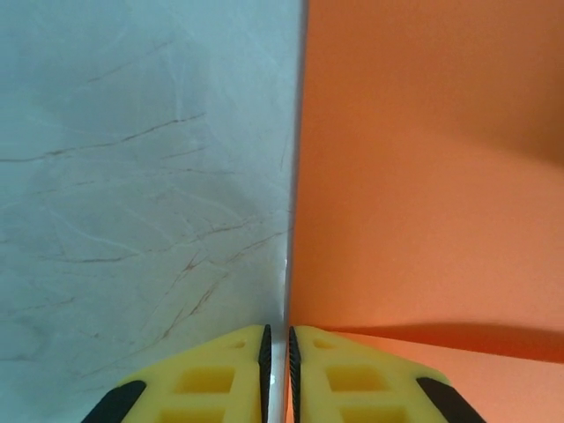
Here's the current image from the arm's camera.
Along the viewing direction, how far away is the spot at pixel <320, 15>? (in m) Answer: About 0.074 m.
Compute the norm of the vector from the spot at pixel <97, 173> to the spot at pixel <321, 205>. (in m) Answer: About 0.050 m.
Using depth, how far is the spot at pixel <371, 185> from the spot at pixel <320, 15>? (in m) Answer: About 0.040 m.
